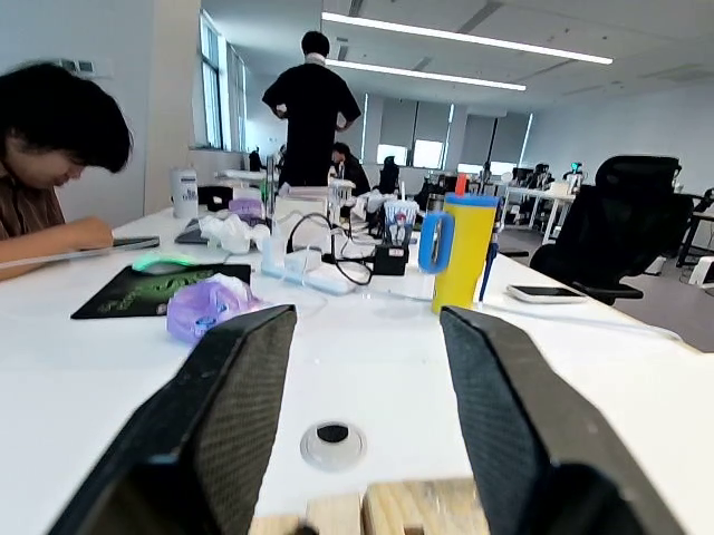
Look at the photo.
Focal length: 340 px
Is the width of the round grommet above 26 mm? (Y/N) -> Y.
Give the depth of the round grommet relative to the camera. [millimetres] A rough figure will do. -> 299 mm.
